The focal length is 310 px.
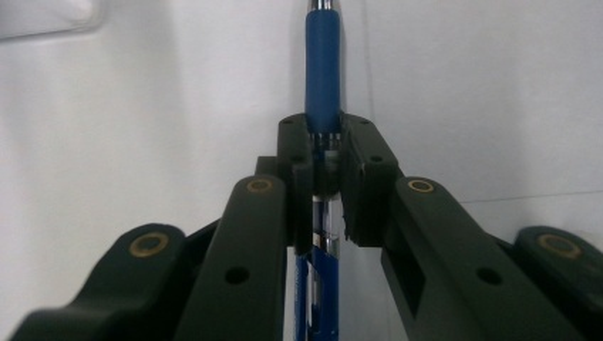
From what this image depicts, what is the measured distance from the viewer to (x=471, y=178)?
10.7 centimetres

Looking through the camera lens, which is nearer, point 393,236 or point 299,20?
point 393,236

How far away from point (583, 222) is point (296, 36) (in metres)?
0.118

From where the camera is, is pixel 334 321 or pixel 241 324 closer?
pixel 241 324

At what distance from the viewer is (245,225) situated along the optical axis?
0.218 feet

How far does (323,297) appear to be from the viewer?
0.097 metres

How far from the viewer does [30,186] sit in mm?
121

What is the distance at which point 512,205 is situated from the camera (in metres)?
0.106

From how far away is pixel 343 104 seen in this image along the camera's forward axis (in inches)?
4.05

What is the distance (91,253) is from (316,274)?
0.300 feet

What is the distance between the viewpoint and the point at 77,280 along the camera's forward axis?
4.84 inches

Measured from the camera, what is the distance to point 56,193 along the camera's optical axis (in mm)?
121

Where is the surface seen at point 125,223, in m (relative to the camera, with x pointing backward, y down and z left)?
(-0.119, 0.021, 0.068)

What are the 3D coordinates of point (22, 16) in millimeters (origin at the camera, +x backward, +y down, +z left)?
(-113, -57, 103)

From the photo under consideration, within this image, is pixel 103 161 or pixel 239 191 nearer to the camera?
pixel 239 191

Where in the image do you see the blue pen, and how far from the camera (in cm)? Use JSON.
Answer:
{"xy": [322, 78], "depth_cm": 9.3}

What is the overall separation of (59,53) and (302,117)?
97mm

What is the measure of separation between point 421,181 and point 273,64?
0.064 m
